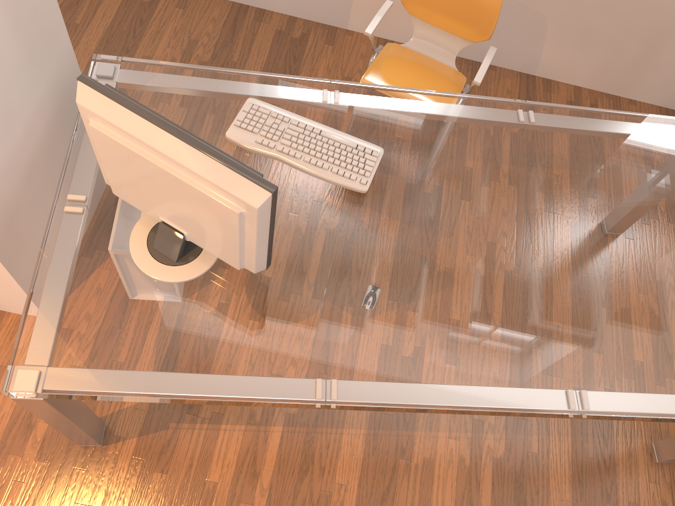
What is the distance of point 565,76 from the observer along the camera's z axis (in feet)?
10.4

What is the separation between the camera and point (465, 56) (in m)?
3.18

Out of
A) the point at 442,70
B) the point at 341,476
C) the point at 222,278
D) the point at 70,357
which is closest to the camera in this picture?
the point at 70,357

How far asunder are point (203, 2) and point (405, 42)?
110 cm

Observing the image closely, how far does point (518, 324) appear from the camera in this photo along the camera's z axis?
1.64m

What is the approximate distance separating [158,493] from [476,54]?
260cm

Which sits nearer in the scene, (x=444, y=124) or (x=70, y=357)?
(x=70, y=357)

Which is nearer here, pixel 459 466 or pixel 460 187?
pixel 460 187

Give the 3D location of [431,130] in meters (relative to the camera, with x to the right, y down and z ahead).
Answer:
(0.31, -0.40, 1.93)

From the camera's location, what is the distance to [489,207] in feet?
5.96

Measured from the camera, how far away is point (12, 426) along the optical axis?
2023mm

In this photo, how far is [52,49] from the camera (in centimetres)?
179

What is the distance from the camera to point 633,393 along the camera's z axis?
160cm

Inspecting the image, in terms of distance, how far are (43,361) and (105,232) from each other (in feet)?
1.23

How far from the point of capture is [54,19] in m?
1.77

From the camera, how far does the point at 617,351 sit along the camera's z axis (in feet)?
5.41

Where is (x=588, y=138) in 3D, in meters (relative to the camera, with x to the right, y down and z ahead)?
(0.86, -0.40, 2.01)

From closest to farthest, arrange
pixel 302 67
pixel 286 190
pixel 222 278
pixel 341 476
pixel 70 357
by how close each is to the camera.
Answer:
pixel 70 357, pixel 222 278, pixel 286 190, pixel 341 476, pixel 302 67

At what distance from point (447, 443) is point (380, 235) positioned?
0.96 m

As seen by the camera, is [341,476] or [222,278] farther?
[341,476]

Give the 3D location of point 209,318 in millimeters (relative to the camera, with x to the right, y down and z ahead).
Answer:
(-334, 171, 1522)

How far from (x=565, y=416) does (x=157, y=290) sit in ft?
3.72

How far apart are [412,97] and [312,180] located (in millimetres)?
505
